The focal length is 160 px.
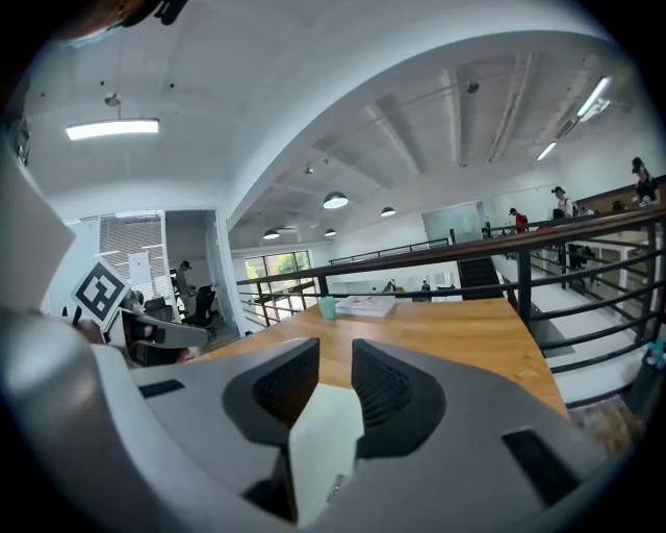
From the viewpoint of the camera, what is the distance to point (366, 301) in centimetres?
75.9

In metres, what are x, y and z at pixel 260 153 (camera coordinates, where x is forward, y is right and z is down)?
(1.578, -0.890, -1.338)

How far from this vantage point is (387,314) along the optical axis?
647 millimetres

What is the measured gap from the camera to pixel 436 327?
0.45m

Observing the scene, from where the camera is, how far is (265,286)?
20.488 feet

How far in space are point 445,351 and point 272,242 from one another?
20.439ft

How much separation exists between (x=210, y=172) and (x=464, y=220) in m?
7.77

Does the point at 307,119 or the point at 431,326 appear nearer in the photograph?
the point at 431,326

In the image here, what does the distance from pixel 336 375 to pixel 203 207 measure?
3278 millimetres

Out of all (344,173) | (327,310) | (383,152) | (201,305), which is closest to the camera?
(327,310)

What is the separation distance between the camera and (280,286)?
6533mm

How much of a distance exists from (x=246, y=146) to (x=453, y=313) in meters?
3.00

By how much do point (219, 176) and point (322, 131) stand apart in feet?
8.50

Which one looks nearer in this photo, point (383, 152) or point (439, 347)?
point (439, 347)

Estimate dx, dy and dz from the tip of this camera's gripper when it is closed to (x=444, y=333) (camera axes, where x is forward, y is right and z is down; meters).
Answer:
(0.296, 0.354, 0.168)

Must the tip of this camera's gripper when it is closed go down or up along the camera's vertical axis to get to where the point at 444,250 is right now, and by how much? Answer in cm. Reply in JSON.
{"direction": "up", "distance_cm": 11.7}

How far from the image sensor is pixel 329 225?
7.40m

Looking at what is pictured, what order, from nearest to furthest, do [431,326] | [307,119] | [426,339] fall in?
[426,339]
[431,326]
[307,119]

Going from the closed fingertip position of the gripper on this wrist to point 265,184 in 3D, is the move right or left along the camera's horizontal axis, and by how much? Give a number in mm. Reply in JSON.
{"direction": "left", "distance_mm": 871}

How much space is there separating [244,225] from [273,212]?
4.046ft

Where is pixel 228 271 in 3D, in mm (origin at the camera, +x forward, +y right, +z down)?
(2479, -1875, 147)

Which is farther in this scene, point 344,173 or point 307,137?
point 344,173

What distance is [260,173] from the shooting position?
5.218ft

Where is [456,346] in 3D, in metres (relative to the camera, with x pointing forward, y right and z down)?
(0.330, 0.333, 0.226)

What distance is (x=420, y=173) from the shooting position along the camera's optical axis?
5038mm

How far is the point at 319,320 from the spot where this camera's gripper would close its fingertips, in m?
0.68

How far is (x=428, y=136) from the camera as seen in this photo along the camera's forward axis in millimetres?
3110
